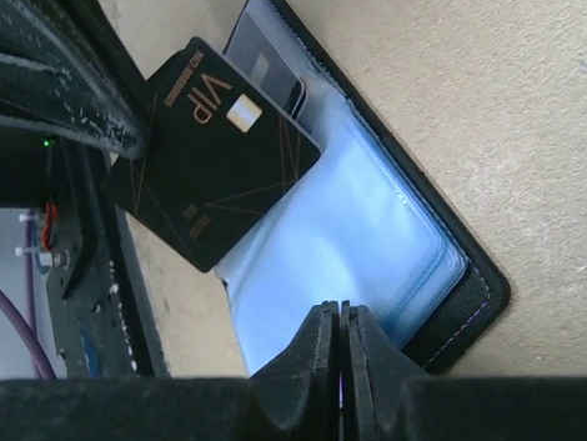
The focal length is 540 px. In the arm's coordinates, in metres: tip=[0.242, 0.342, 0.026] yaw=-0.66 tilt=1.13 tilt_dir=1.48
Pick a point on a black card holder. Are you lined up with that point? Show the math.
Black card holder: pixel (473, 305)
Spot straight below the gripper: (367, 288)
Error right in the picture: about 0.033 m
Error up in the picture: about -0.002 m
Picture right, in the arm's axes = (cos(yaw), sin(yaw)) = (cos(-0.66), sin(-0.66)) = (0.790, -0.613)
Picture up, in the arm's axes = (-sin(yaw), cos(yaw)) = (0.613, 0.790)
Move = error right * picture right + error up * picture up = 0.033 * (0.790, -0.613) + (-0.002) * (0.613, 0.790) = (0.025, -0.022) m
Goal = tip + move = (0.242, 0.342) + (0.025, -0.022) = (0.267, 0.320) m
Distance to move = sqrt(0.025^2 + (-0.022)^2) = 0.033 m
Lined up (within 0.02 m)? 0.033 >= 0.02, so no
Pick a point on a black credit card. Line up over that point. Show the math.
Black credit card: pixel (231, 153)
Spot straight below the gripper: (367, 288)
Error right in the picture: about -0.049 m
Error up in the picture: about 0.042 m
Picture right, in the arm's axes = (cos(yaw), sin(yaw)) = (cos(-0.66), sin(-0.66)) = (0.790, -0.613)
Picture up, in the arm's axes = (-sin(yaw), cos(yaw)) = (0.613, 0.790)
Move = error right * picture right + error up * picture up = -0.049 * (0.790, -0.613) + 0.042 * (0.613, 0.790) = (-0.013, 0.063) m
Goal = tip + move = (0.242, 0.342) + (-0.013, 0.063) = (0.229, 0.405) m
Distance to move = sqrt((-0.013)^2 + 0.063^2) = 0.064 m
Lined up before the move (within 0.02 m)? 0.064 >= 0.02, so no
